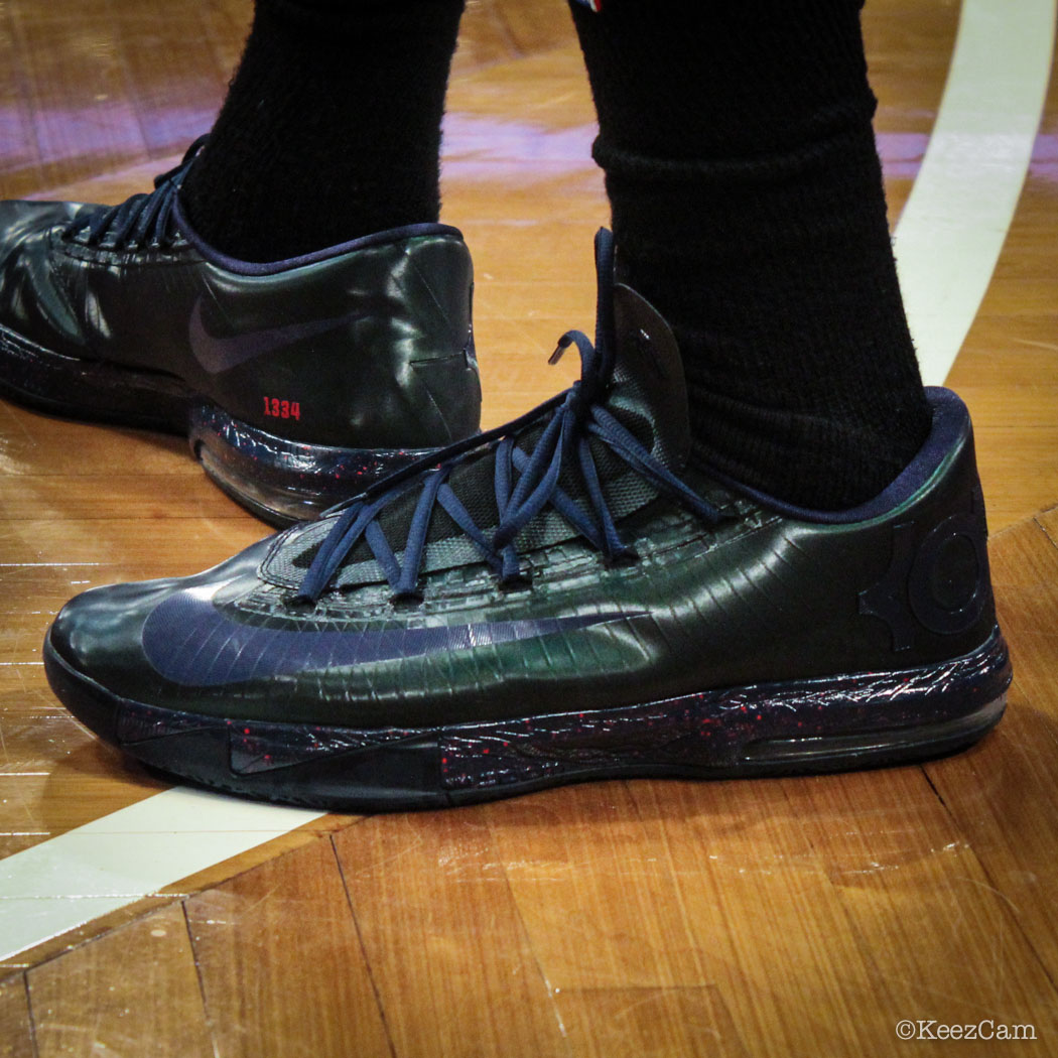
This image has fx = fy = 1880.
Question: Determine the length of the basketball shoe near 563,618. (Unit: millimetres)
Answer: 319 mm

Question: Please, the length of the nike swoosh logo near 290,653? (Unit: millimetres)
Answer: 169 mm

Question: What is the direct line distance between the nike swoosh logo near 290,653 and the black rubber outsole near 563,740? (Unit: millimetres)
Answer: 98 mm

